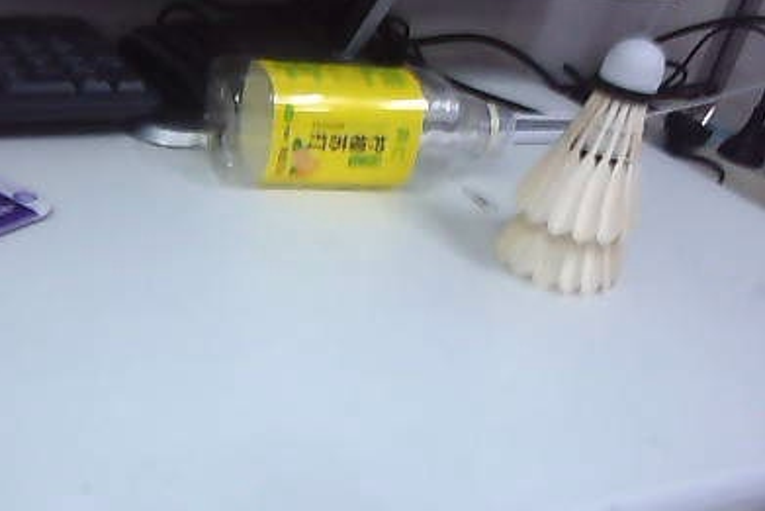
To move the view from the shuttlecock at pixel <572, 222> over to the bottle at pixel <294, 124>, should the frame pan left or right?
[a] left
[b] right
[a] left
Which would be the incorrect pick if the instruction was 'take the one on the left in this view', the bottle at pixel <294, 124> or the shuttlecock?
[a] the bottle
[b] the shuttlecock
[b] the shuttlecock
